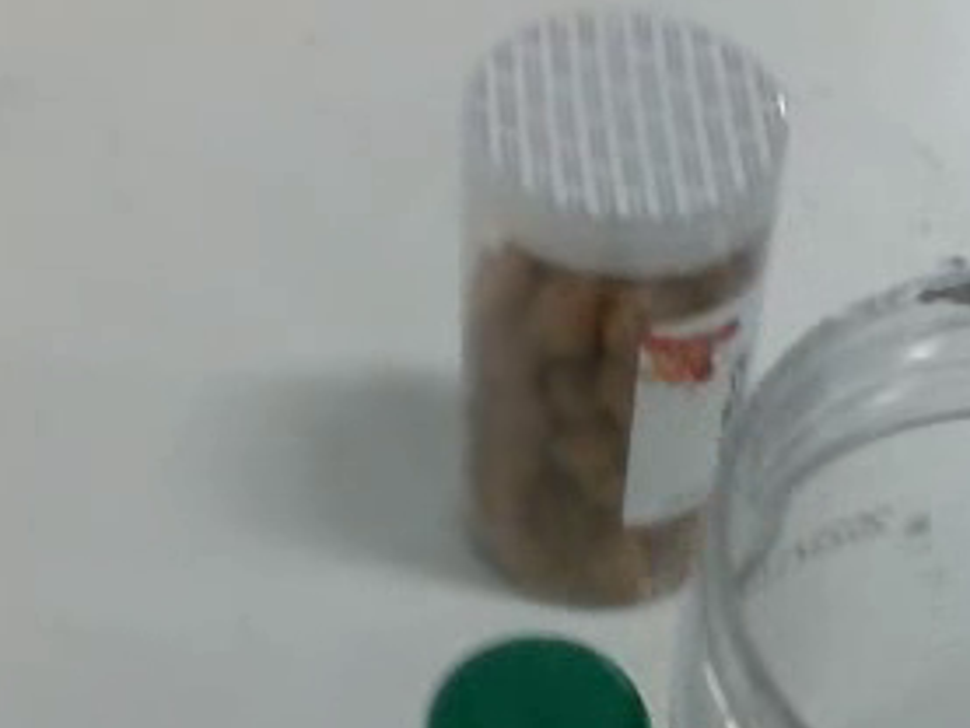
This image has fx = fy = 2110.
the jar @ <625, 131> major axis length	0.128 m
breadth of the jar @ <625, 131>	0.061 m
